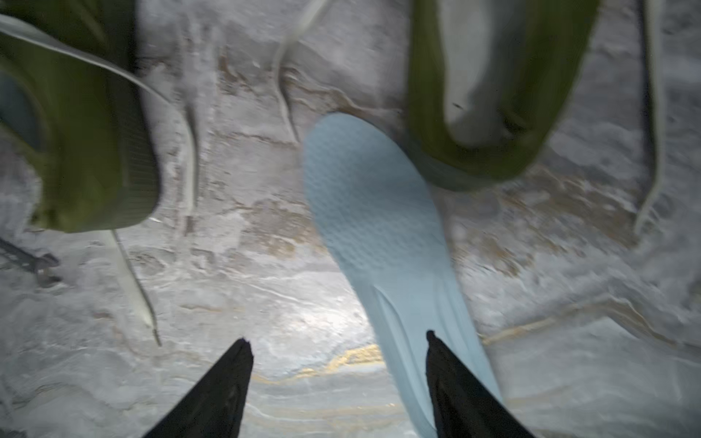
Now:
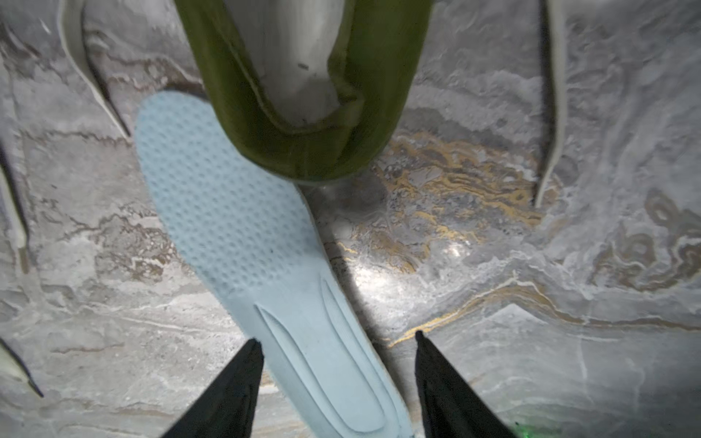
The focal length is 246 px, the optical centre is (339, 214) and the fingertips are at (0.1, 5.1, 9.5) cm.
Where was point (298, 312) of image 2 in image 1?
[410, 297]
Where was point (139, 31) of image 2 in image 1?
[324, 71]
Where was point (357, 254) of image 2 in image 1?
[466, 254]
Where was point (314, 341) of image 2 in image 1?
[421, 327]
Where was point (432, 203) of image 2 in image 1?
[539, 220]
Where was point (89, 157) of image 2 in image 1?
[261, 154]
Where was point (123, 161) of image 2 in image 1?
[286, 160]
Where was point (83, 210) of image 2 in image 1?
[244, 192]
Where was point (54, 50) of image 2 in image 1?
[257, 78]
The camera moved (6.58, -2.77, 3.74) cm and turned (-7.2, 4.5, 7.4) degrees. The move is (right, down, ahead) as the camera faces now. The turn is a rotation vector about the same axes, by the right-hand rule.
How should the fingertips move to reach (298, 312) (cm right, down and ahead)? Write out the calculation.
In image 1: (410, 297)
Lens distortion: small
Corrected for the turn = (410, 297) rotated by (7.2, -4.5, -7.4) degrees = (395, 255)
Parallax in x = 395 - 298 = 97 px
Pixels from centre = 395 - 339 = 56 px
Depth = (focal length * move right - pixels from centre * move ahead) / parallax = (246 * 6.58 - 56 * 3.74) / 97 = (1618.68 - 209.44) / 97 = 1409.24 / 97 = 14.5 cm
Right of the camera ≈ -2.4 cm
Down from the camera ≈ 5.4 cm
Offset = (right, down, depth) - fingertips = (-2.4, 5.4, 14.5) - (0.1, 5.1, 9.5) = (-2.5, 0.3, 5.0) cm
Between the fingers? no
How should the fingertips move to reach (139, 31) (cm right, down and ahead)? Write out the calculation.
In image 1: (324, 71)
Lens distortion: small
Corrected for the turn = (324, 71) rotated by (7.2, -4.5, -7.4) degrees = (280, 29)
Parallax in x = 280 - 139 = 141 px
Pixels from centre = 280 - 339 = -59 px
Depth = (focal length * move right - pixels from centre * move ahead) / parallax = (246 * 6.58 - (-59) * 3.74) / 141 = (1618.68 - (-220.66)) / 141 = 1839.34 / 141 = 13.0 cm
Right of the camera ≈ -10.6 cm
Down from the camera ≈ -9.1 cm
Offset = (right, down, depth) - fingertips = (-10.6, -9.1, 13.0) - (0.1, 5.1, 9.5) = (-10.7, -14.2, 3.5) cm
Between the fingers? no
